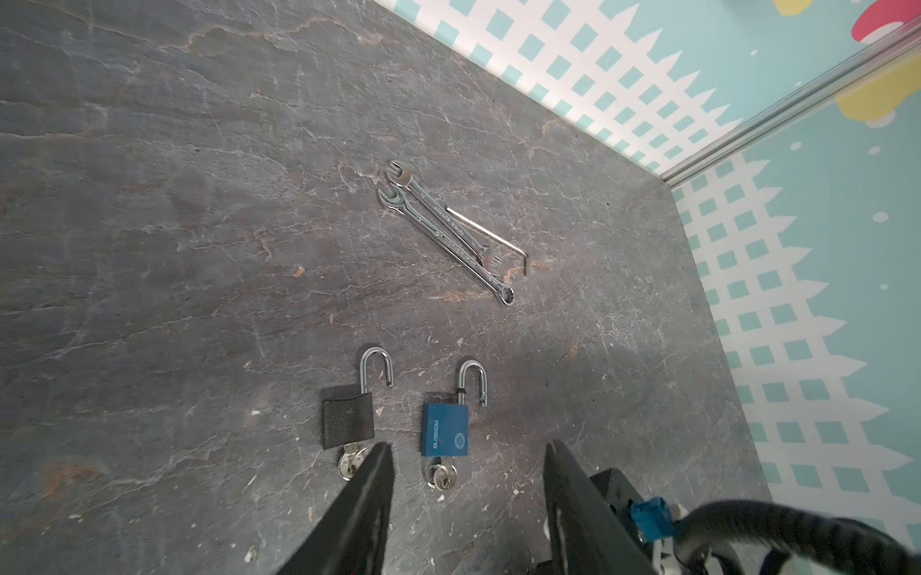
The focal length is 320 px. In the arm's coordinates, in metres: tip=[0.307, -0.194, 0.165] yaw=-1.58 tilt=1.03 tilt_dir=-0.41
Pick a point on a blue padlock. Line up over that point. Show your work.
Blue padlock: pixel (445, 430)
Where the gripper would land: (334, 453)
Gap right in the picture ≈ 0.075 m
Gap up in the picture ≈ 0.014 m
Picture right, in the arm's axes = (cos(yaw), sin(yaw)) = (cos(-1.58), sin(-1.58)) = (-0.009, -1.000)
Picture up, in the arm's axes = (-sin(yaw), cos(yaw)) = (1.000, -0.009)
Move = gap right × picture right + gap up × picture up = 0.075 × (-0.009, -1.000) + 0.014 × (1.000, -0.009) = (0.013, -0.075) m
Target = tip + move = (0.307, -0.194) + (0.013, -0.075) = (0.320, -0.269) m
Distance to move = √(0.013² + (-0.075)²) = 0.076 m
Lined up before moving (within 0.02 m)? 0.076 ≥ 0.02, so no
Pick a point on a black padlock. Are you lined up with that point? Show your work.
Black padlock: pixel (349, 418)
Where the gripper would land: (334, 453)
Gap right in the picture ≈ 0.004 m
Gap up in the picture ≈ 0.020 m
Picture right, in the arm's axes = (cos(yaw), sin(yaw)) = (cos(-1.58), sin(-1.58)) = (-0.009, -1.000)
Picture up, in the arm's axes = (-sin(yaw), cos(yaw)) = (1.000, -0.009)
Move = gap right × picture right + gap up × picture up = 0.004 × (-0.009, -1.000) + 0.020 × (1.000, -0.009) = (0.020, -0.004) m
Target = tip + move = (0.307, -0.194) + (0.020, -0.004) = (0.327, -0.198) m
Distance to move = √(0.020² + (-0.004)²) = 0.02040 m
Lined up (within 0.02 m)? 0.02040 ≥ 0.02, so no
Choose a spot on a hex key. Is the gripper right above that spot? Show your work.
Hex key: pixel (490, 234)
Where the gripper would land: (334, 453)
Gap right in the picture ≈ 0.132 m
Gap up in the picture ≈ 0.200 m
Picture right, in the arm's axes = (cos(yaw), sin(yaw)) = (cos(-1.58), sin(-1.58)) = (-0.009, -1.000)
Picture up, in the arm's axes = (-sin(yaw), cos(yaw)) = (1.000, -0.009)
Move = gap right × picture right + gap up × picture up = 0.132 × (-0.009, -1.000) + 0.200 × (1.000, -0.009) = (0.199, -0.134) m
Target = tip + move = (0.307, -0.194) + (0.199, -0.134) = (0.506, -0.328) m
Distance to move = √(0.199² + (-0.134)²) = 0.240 m
Lined up (within 0.02 m)? 0.240 ≥ 0.02, so no
